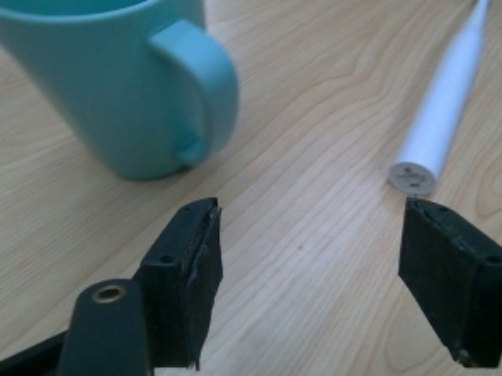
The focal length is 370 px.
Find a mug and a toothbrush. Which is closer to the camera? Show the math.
Mug: pixel (123, 60), depth ≈ 13.1 cm
Toothbrush: pixel (416, 169), depth ≈ 19.2 cm
Depths: 13.1 < 19.2
Closer: mug
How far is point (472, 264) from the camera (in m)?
0.070
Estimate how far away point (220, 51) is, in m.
0.129
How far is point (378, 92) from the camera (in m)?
0.248
